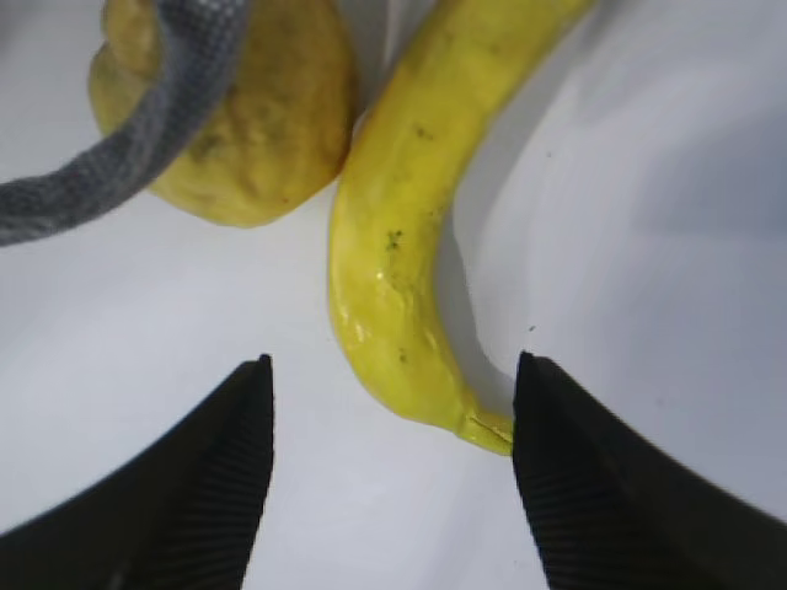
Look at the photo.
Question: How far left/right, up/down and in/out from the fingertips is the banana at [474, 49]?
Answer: 2.2 cm right, then 6.1 cm up, then 6.0 cm forward

